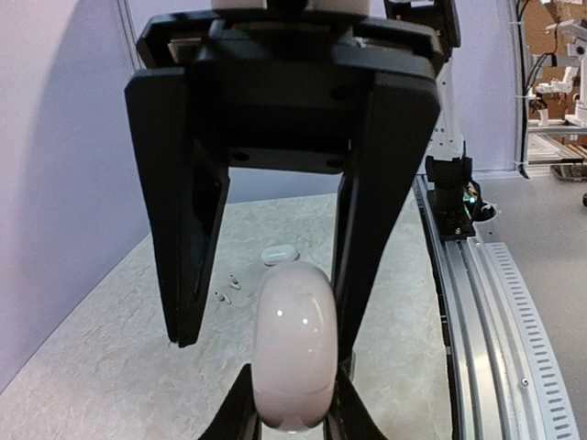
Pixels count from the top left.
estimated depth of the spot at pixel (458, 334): 13 inches.
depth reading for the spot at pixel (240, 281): 21 inches.
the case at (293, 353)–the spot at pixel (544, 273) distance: 20 inches.
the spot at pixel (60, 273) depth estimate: 21 inches.
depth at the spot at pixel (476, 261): 17 inches.
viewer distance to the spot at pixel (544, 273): 14 inches.
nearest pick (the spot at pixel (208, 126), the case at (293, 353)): The case at (293, 353).
